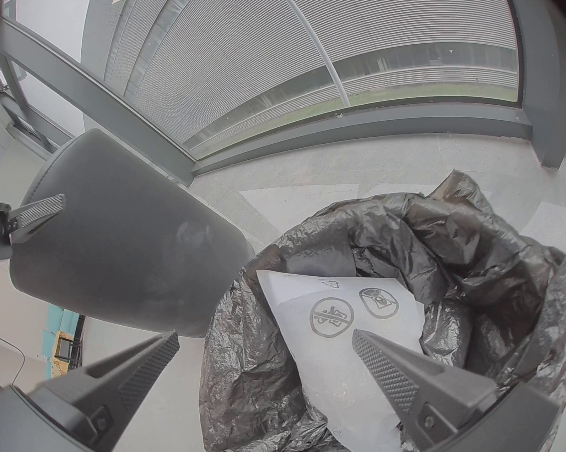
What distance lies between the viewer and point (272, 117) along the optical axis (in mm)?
602

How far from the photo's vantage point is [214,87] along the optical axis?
0.528m

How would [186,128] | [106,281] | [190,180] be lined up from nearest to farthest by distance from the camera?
1. [106,281]
2. [186,128]
3. [190,180]

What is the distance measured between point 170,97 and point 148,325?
0.830 meters

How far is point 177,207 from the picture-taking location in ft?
0.888

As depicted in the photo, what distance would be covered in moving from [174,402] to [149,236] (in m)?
0.526

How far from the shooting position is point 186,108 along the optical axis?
635 mm

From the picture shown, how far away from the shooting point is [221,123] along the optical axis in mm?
685

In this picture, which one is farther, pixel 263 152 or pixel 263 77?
pixel 263 152

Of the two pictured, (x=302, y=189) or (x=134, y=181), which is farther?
(x=302, y=189)

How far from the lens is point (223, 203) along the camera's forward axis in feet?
2.224

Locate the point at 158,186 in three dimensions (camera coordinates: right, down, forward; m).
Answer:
(-0.197, -0.067, 0.254)

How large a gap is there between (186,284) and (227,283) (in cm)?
8.5

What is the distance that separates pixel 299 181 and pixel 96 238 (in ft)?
1.533

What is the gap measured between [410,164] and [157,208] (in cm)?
49.1

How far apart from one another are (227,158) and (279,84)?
38.9cm

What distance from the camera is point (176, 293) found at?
0.813 ft

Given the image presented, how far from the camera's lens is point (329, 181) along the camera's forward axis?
1.491 feet

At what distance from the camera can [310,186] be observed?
478 mm

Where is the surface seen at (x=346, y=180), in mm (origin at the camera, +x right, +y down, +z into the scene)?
(152, -107, 426)

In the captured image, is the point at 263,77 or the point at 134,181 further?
the point at 263,77

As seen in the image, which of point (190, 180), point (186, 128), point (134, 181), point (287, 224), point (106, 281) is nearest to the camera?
point (106, 281)

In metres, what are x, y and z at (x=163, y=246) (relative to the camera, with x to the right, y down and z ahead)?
(-0.172, 0.028, 0.233)
